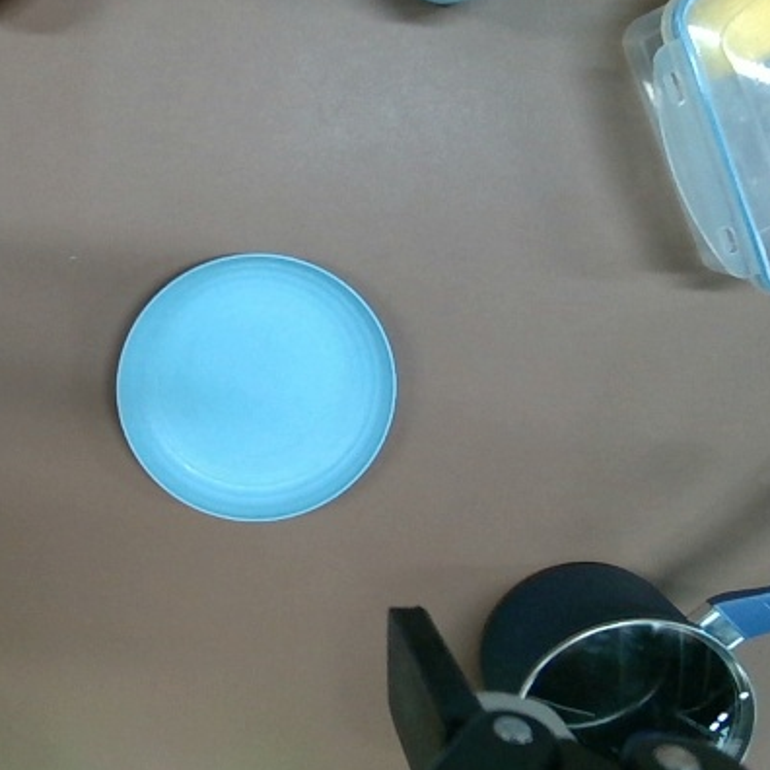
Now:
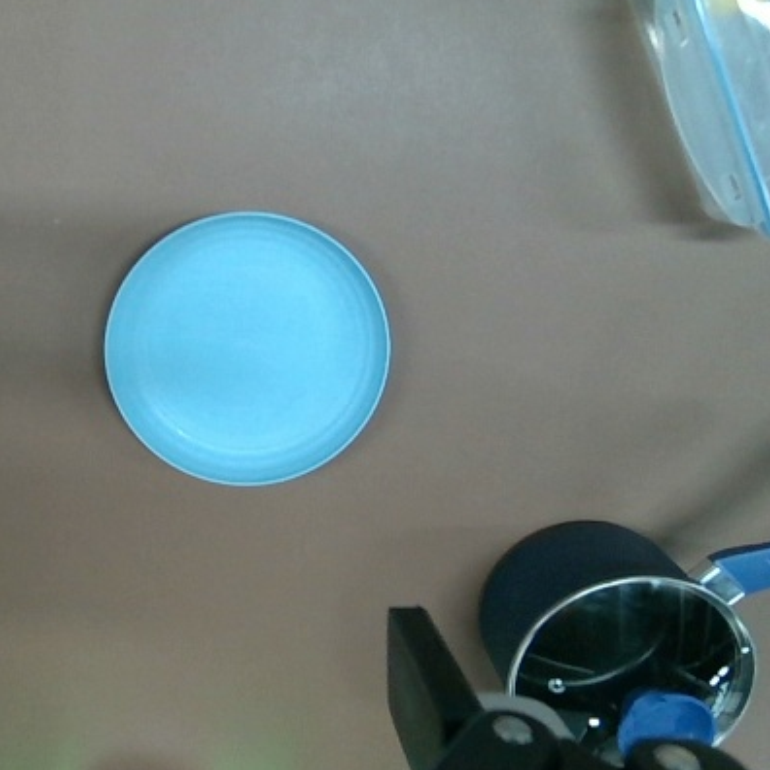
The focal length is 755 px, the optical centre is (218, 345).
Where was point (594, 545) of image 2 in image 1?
[594, 586]
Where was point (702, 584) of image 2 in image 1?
[702, 627]
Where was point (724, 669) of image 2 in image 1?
[723, 715]
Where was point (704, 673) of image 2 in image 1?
[704, 718]
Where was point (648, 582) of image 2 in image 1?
[649, 624]
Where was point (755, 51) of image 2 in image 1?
[749, 112]
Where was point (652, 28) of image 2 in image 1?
[650, 86]
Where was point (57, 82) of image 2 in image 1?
[78, 124]
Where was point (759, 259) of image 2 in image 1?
[754, 309]
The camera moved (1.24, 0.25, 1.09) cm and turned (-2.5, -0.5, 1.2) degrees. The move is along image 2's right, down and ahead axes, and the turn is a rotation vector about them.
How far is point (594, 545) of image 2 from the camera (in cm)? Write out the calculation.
Match in image 1: (594, 586)
Lens distortion: small
With the camera's turn undone = (594, 586) rotated by (2.5, 0.5, -1.2) degrees = (602, 543)
Shift in x = 602 - 594 = 8 px, too small to triangulate
Depth: about 54.2 cm
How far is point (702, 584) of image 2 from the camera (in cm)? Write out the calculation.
Match in image 1: (702, 627)
Lens distortion: small
With the camera's turn undone = (702, 627) rotated by (2.5, 0.5, -1.2) degrees = (709, 581)
Shift in x = 709 - 702 = 7 px, too small to triangulate
Depth: about 51.8 cm
